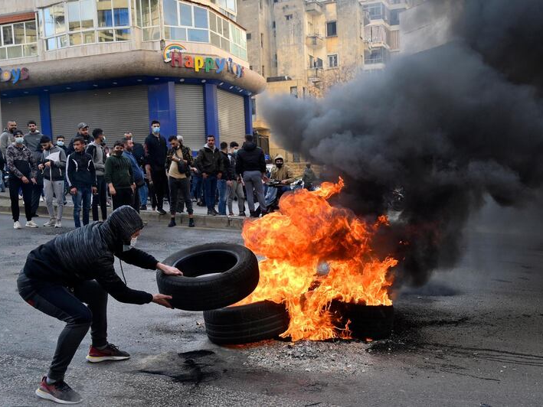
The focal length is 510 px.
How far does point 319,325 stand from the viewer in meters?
5.08

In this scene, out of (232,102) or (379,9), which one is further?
(379,9)

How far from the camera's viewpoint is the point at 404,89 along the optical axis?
6.12 m

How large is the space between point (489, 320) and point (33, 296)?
4560 mm

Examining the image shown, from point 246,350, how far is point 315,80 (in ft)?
151

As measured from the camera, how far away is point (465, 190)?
19.8ft

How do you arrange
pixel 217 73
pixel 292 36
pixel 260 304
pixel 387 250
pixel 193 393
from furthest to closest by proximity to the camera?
pixel 292 36 > pixel 217 73 > pixel 387 250 > pixel 260 304 > pixel 193 393

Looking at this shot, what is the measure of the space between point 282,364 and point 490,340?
2105 millimetres

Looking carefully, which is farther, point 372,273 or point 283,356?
point 372,273

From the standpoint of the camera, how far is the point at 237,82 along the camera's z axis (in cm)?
2723

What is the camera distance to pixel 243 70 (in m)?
27.7

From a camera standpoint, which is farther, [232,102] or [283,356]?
[232,102]

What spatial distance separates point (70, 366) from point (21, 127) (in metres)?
25.5

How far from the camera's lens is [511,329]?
528 cm

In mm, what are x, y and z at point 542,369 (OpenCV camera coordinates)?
(2261, 1383, 4283)

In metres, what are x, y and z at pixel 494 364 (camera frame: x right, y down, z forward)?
(1.91, 1.38, 4.39)

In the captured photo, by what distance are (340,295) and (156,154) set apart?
8.75m

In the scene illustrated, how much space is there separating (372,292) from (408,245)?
0.88 metres

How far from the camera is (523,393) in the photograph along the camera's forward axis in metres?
3.85

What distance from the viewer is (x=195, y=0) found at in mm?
25195

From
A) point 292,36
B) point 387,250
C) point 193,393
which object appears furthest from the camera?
point 292,36

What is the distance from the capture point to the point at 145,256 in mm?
4595

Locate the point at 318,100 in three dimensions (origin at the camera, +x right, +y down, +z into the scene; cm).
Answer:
(61, -133, 663)
